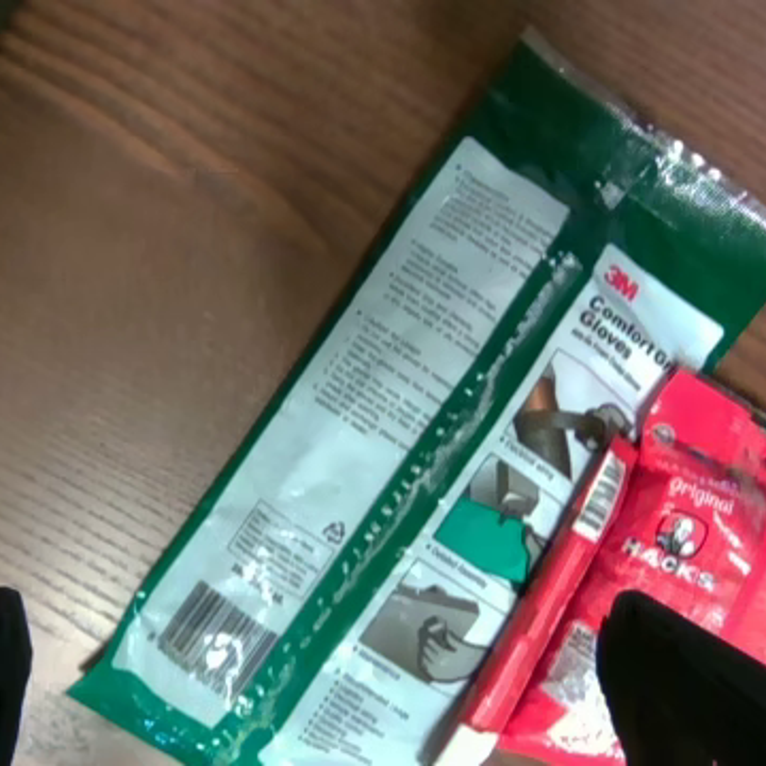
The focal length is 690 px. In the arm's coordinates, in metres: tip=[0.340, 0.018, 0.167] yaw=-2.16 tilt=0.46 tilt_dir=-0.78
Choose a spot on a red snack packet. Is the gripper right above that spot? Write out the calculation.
Red snack packet: pixel (741, 539)
Spot straight below the gripper: (263, 470)
Offset right in the image ≈ 0.171 m
Offset up in the image ≈ -0.022 m
Image right, in the arm's axes = (cos(yaw), sin(yaw)) = (cos(-2.16), sin(-2.16)) = (-0.556, -0.831)
Image up, in the arm's axes = (-sin(yaw), cos(yaw)) = (0.831, -0.556)
Move = offset right * image right + offset up * image up = 0.171 * (-0.556, -0.831) + (-0.022) * (0.831, -0.556) = (-0.113, -0.130) m
Target = tip + move = (0.340, 0.018) + (-0.113, -0.130) = (0.227, -0.112) m
Distance to move = sqrt((-0.113)^2 + (-0.130)^2) = 0.172 m
Lined up (within 0.02 m)? 0.172 >= 0.02, so no
